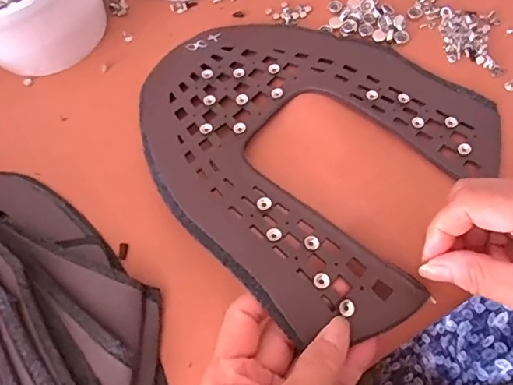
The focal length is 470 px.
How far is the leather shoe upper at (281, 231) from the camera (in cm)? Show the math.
Opposite edges: (144, 156), (500, 156)
Actual span ≈ 22.9 cm
Span in the image = 500 - 144 = 356 px
Depth = focal length * actual span / span in the image = 470 * 22.9 / 356 = 30.2 cm
